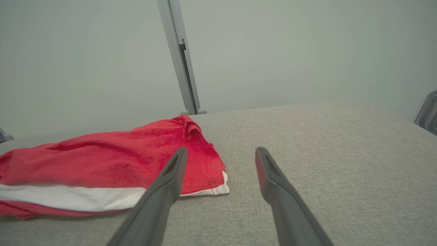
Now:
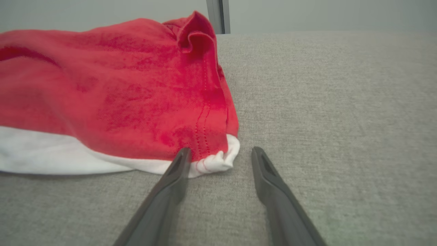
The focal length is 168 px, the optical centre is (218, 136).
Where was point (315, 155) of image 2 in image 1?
[236, 195]
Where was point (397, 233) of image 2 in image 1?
[270, 226]
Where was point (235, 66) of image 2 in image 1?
hidden
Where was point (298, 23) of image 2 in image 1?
[248, 95]
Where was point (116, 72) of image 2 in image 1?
[127, 161]
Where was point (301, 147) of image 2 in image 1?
[230, 191]
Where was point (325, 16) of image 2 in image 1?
[265, 90]
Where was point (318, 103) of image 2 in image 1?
[241, 165]
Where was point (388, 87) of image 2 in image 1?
[280, 151]
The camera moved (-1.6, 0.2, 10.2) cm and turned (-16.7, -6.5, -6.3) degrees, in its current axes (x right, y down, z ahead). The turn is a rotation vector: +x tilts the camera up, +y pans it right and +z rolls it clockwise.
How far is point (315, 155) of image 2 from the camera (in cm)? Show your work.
Same point in image 1: (236, 195)
Lens distortion: small
With the camera's turn undone = (236, 195) rotated by (16.7, 6.5, 6.3) degrees = (250, 147)
Parallax in x = 250 - 315 = -65 px
Pixels from centre = 250 - 218 = 32 px
Depth = (focal length * move right - pixels from centre * move ahead) / parallax = (168 * (-1.6) - 32 * 10.2) / (-65) = (-268.8 - 326.4) / (-65) = -595.2 / (-65) = 9.2 cm
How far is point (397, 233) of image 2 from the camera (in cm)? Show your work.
Same point in image 1: (270, 226)
Lens distortion: too large to triangulate
Depth: about 6.7 cm
